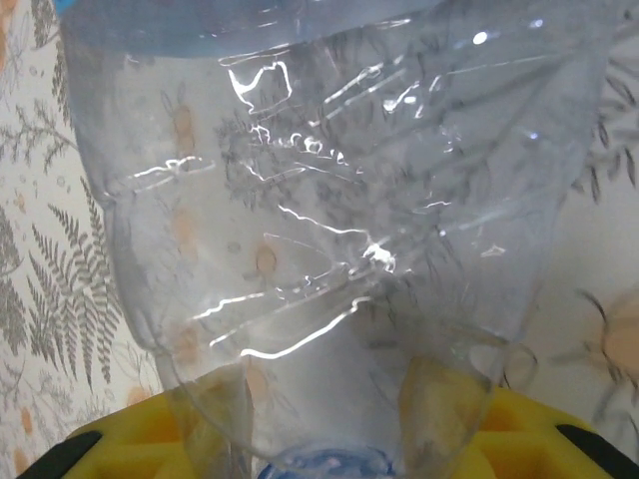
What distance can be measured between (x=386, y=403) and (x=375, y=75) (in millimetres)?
81

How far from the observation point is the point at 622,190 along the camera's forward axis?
2.62 inches

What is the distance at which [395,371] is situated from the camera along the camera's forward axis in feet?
0.32

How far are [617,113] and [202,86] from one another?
4.35 inches

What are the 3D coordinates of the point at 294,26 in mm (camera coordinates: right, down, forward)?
(-7, -56, 102)

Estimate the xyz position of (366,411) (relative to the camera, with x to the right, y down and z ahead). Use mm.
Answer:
(12, 46, 103)

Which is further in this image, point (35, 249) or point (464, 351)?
point (35, 249)

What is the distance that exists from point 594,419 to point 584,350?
0.53 inches

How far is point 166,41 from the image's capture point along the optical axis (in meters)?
0.13

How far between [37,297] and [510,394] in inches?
10.36

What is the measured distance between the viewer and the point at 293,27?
102 mm

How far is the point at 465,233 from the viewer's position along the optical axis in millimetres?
83

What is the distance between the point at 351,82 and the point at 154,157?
0.09 metres

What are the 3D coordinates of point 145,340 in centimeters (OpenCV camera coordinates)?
(-7.6, 4.3, 16.6)

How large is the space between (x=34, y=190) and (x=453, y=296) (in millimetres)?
235

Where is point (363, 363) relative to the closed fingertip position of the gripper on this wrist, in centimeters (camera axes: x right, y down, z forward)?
(1.0, -0.3, 0.9)

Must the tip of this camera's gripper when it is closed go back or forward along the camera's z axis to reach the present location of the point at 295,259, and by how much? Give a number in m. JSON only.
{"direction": "forward", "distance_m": 0.018}

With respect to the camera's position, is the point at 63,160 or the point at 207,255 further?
the point at 63,160

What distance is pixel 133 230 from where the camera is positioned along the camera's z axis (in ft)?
0.53

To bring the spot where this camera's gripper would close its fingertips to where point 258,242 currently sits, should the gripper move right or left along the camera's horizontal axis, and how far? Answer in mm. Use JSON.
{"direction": "left", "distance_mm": 21}

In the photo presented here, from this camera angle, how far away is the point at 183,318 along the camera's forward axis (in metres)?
0.15

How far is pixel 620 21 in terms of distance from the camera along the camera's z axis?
6.4 cm

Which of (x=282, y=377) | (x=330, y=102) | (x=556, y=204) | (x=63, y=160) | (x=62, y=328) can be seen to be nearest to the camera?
(x=556, y=204)

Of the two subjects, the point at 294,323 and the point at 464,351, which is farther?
the point at 294,323

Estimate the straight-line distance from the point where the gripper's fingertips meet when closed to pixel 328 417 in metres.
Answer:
0.02

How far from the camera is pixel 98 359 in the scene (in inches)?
7.68

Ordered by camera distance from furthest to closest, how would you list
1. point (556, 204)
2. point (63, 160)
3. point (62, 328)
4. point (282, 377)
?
point (62, 328)
point (63, 160)
point (282, 377)
point (556, 204)
